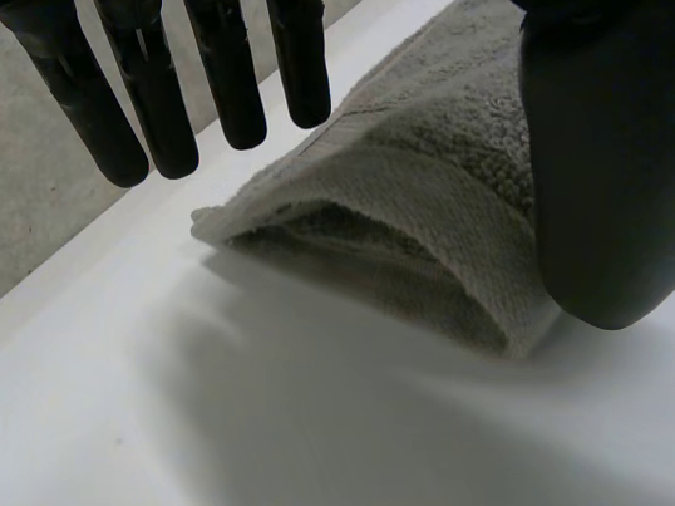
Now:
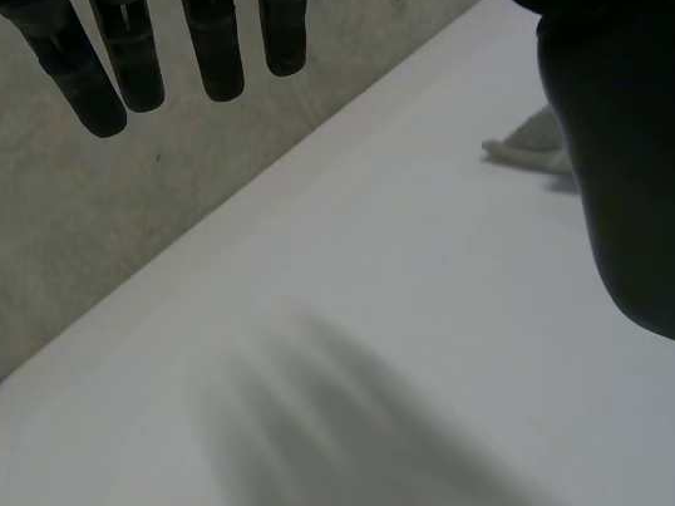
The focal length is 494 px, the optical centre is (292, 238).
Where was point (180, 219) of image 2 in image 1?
[10, 263]
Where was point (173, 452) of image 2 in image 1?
out of view
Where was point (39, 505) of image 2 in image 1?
out of view
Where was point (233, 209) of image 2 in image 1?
[81, 244]
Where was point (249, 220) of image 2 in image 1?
[92, 256]
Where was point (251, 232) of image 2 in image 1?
[91, 273]
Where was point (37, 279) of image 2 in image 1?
out of view
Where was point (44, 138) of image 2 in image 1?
out of view
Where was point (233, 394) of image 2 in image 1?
out of view
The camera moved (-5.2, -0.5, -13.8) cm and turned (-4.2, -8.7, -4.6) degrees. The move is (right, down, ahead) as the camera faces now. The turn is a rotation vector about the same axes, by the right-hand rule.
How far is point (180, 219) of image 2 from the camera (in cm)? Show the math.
In image 1: (10, 263)
Lens distortion: small
Without the rotation = (10, 263) rotated by (4.2, 8.7, 4.6) degrees = (102, 208)
Disparity in x = 102 − 180 = -78 px
Pixels from centre = 102 − 292 = -190 px
Depth = (focal length × move right − pixels from centre × move ahead) / disparity = (494 × (-5.2) − (-190) × (-13.8)) / (-78) = (-2568.8 − 2622) / (-78) = -5190.8 / (-78) = 66.5 cm
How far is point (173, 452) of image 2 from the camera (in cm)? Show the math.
In image 1: out of view, so can't triangulate
Estimated depth ≈ 31.7 cm
